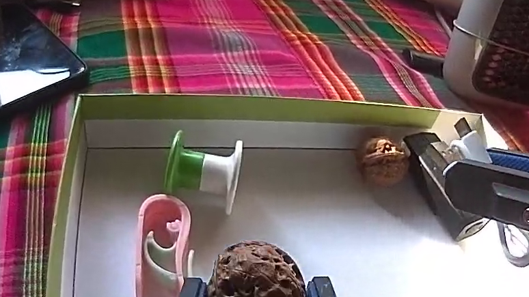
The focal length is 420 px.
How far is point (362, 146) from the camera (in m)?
0.223
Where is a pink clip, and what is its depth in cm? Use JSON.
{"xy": [163, 248], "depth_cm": 16.2}
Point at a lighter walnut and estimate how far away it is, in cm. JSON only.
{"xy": [383, 160], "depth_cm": 21.5}
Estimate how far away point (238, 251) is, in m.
0.115
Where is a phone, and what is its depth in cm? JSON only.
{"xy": [11, 57], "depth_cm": 23.9}
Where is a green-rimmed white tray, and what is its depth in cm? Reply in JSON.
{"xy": [65, 238], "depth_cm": 15.2}
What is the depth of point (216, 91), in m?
0.261
